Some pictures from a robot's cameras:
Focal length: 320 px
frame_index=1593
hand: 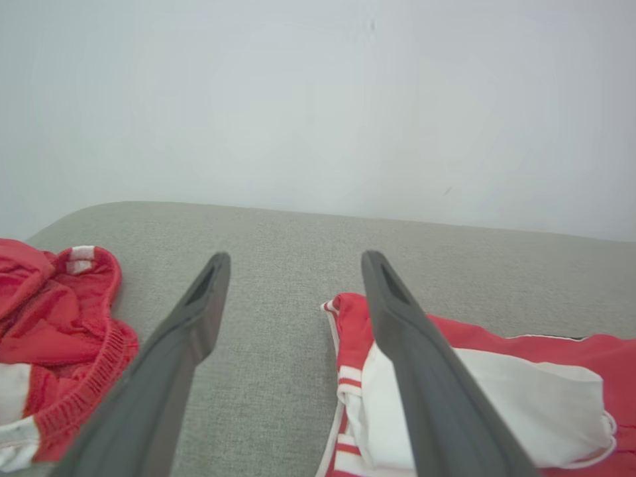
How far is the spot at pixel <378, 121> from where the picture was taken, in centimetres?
56.2
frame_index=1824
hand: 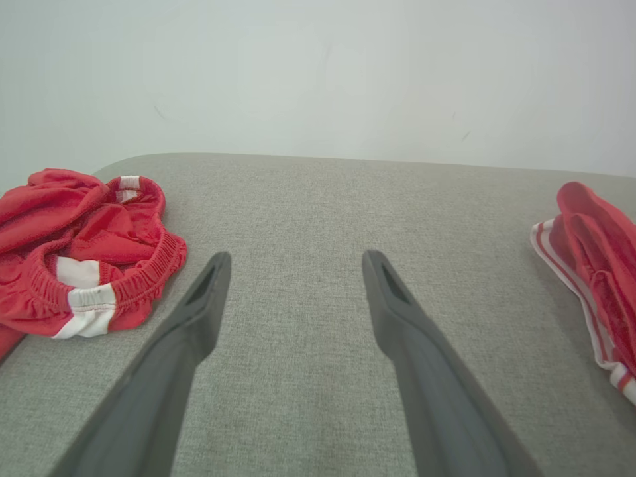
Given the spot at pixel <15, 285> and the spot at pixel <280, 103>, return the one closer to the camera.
spot at pixel <15, 285>
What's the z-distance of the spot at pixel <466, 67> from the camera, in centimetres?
56.9
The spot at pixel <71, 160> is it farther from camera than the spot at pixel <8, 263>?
Yes.
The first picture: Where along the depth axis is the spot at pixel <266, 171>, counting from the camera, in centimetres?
59.8
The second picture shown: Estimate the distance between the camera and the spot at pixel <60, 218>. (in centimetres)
21.6
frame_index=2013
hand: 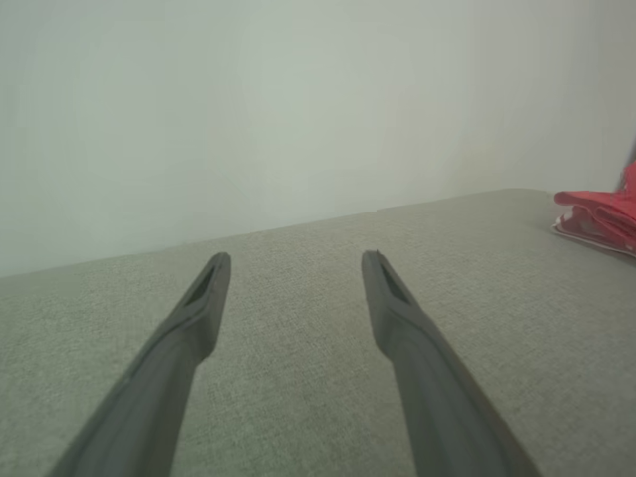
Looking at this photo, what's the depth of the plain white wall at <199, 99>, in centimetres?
41.8
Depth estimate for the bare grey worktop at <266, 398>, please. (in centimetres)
13.6
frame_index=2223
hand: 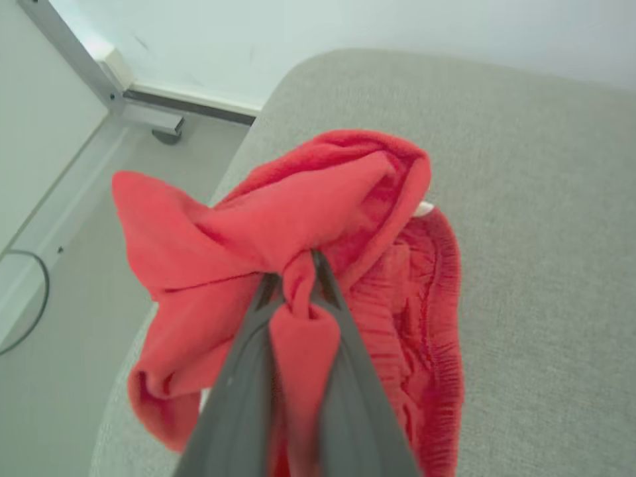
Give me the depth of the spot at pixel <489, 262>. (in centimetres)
23.5
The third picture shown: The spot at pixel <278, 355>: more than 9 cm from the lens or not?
Yes.
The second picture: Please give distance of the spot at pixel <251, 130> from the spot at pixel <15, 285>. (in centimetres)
51.3
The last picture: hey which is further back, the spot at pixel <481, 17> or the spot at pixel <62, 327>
spot at pixel <62, 327>
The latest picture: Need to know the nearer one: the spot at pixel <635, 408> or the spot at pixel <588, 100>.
spot at pixel <635, 408>
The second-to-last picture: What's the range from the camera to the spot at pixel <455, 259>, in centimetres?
27.1
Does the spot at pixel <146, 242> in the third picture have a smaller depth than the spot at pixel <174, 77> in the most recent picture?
Yes.
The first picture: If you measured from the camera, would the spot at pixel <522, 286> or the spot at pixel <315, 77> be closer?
spot at pixel <522, 286>
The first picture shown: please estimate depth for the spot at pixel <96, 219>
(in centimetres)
40.1
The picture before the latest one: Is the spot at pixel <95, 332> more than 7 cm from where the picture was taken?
Yes.
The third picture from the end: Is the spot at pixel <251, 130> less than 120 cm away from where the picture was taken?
Yes.
